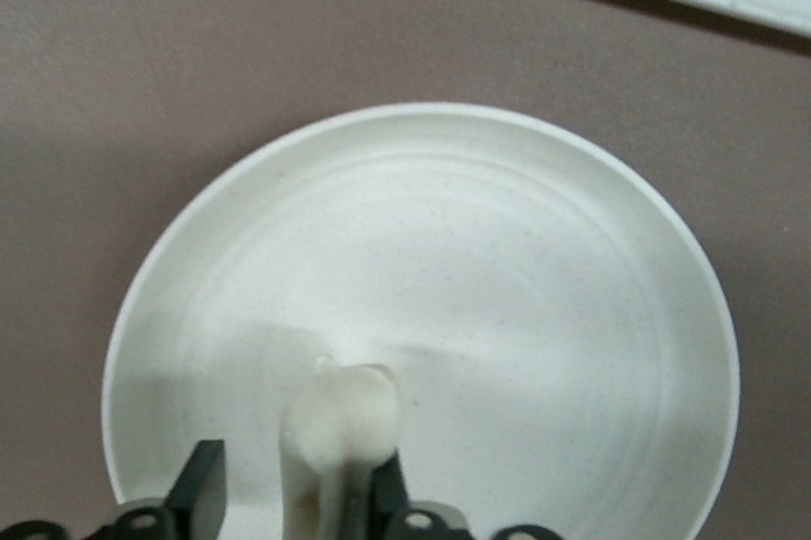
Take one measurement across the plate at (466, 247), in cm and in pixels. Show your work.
Physical span: about 19.2 cm
Opposite edges: (104, 390), (733, 330)
Apparent span = sqrt((733 - 104)^2 + (390 - 330)^2) = 632 px
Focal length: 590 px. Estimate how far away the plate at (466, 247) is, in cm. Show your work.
Depth = focal length * physical span / apparent span = 590 * 19.2 / 632 = 17.9 cm
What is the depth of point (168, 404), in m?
0.19
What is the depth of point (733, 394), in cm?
18.0
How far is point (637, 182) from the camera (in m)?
0.17
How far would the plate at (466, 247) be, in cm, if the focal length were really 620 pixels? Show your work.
Depth = focal length * physical span / apparent span = 620 * 19.2 / 632 = 18.8 cm
